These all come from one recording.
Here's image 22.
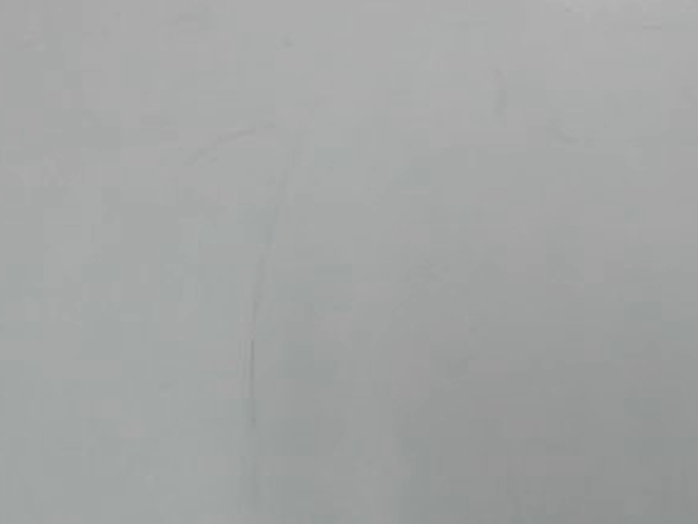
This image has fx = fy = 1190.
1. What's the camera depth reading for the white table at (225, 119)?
475 mm
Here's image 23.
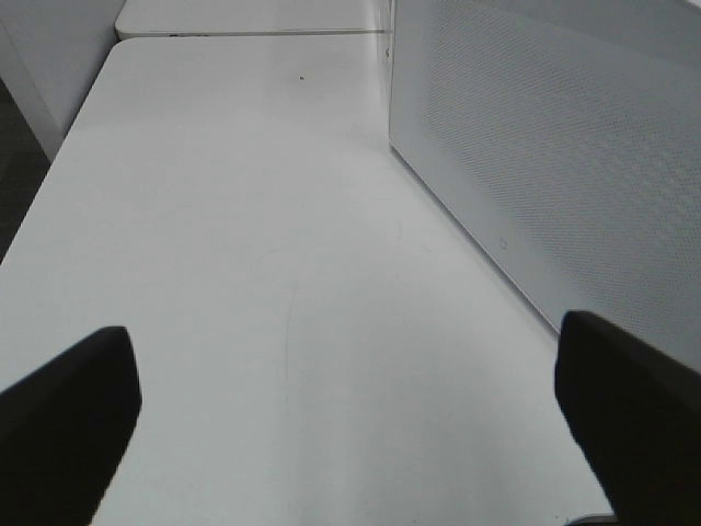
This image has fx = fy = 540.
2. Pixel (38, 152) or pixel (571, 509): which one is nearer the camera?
pixel (571, 509)
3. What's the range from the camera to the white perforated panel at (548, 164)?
345 mm
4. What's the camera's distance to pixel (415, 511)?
324 mm
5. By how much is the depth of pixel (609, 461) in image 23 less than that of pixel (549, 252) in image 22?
330 mm
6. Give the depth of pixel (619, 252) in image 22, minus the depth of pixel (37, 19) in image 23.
-118 mm
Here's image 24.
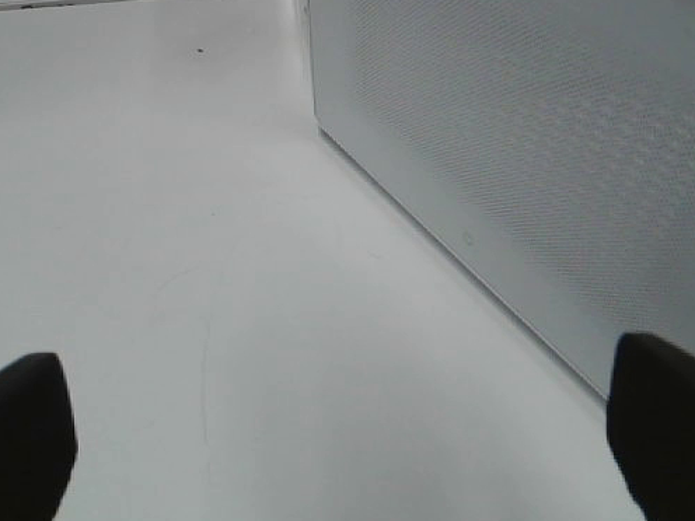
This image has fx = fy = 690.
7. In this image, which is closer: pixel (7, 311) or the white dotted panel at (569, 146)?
the white dotted panel at (569, 146)
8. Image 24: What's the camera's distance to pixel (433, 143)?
414 mm
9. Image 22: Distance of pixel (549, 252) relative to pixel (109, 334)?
158 mm
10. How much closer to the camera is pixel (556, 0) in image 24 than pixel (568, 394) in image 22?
119 mm
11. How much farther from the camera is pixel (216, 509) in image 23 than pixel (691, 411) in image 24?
228 mm
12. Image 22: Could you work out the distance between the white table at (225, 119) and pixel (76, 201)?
66 mm
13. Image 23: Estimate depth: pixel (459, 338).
401 mm
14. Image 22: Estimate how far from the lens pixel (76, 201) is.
457 mm
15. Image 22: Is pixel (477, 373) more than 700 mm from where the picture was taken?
no
